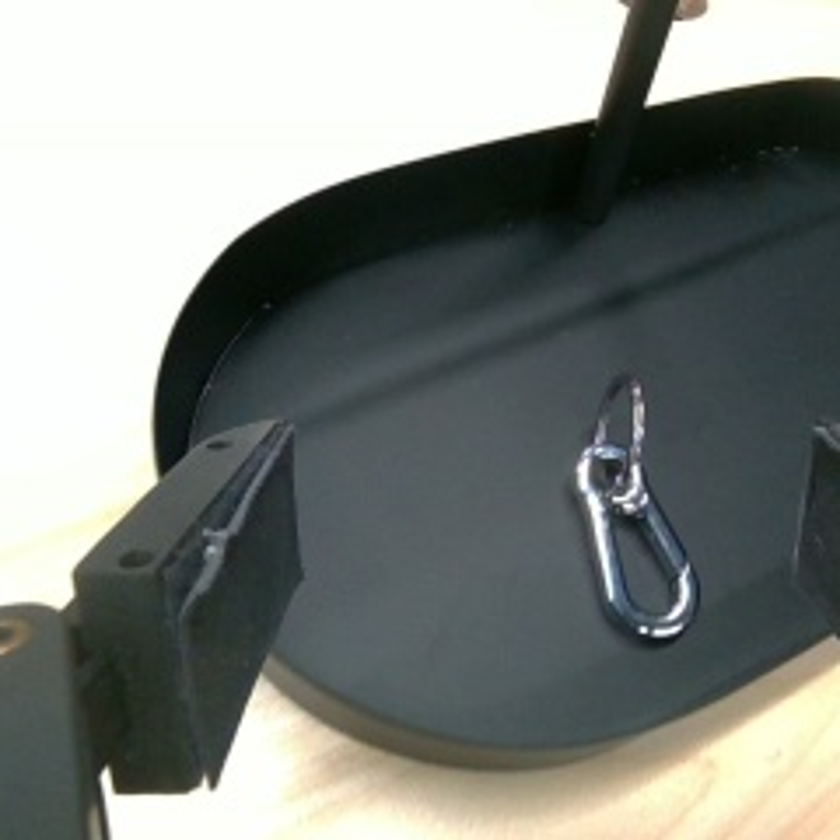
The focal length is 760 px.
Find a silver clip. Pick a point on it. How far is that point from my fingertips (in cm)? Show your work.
Where the fingertips would meet: pixel (545, 463), depth ~ 11.2 cm
Silver clip: pixel (607, 474), depth ~ 19.5 cm
Forward = object depth - fingertip depth = 19.5 - 11.2 = 8.3 cm
Right of the fingertips ~ 2.4 cm
Down from the fingertips ~ 0.8 cm
Straight-line distance = sqrt(forward**2 + right**2 + down**2) = sqrt(8.3**2 + 2.4**2 + 0.8**2) = 8.7 cm
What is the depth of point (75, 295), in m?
0.205
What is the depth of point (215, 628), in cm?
7.4
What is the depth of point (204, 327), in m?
0.182
